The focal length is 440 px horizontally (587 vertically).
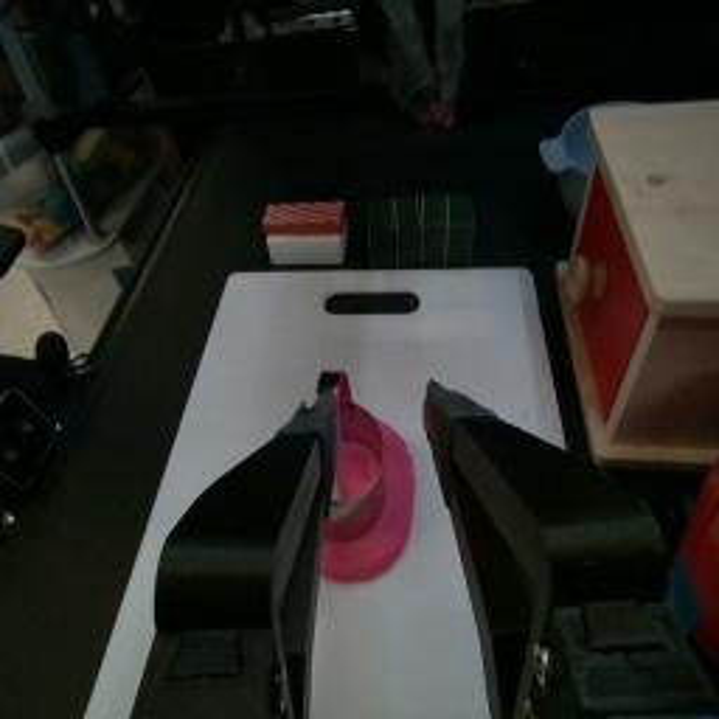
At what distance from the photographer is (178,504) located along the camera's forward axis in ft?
0.954

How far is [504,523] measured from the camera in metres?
0.088

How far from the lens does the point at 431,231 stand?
0.378 metres

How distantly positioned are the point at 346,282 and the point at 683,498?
26.7 cm

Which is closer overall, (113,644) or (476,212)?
(113,644)

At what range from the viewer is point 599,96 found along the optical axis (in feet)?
1.716

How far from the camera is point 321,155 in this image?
0.517 m

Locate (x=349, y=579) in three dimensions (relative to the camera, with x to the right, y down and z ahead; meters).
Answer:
(-0.005, 0.095, 0.252)

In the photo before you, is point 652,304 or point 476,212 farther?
point 476,212

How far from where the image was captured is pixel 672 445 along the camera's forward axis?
266 mm

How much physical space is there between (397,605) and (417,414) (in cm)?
10.0

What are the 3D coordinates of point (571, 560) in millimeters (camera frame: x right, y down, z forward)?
(34, 24, 70)

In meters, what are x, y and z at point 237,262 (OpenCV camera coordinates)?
(-0.118, -0.070, 0.426)

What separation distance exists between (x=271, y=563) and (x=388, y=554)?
0.194m

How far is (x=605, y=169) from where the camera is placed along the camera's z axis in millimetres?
267

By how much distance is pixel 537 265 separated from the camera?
0.375m

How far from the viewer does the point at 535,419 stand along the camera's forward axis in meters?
0.294

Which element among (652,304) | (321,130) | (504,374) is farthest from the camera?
(321,130)

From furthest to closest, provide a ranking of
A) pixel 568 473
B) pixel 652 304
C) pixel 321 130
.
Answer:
pixel 321 130 → pixel 652 304 → pixel 568 473

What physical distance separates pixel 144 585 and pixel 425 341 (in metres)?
0.228

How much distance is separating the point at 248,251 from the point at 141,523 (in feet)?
0.720

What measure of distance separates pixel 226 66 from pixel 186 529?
2.206 ft

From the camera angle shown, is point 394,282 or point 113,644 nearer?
point 113,644
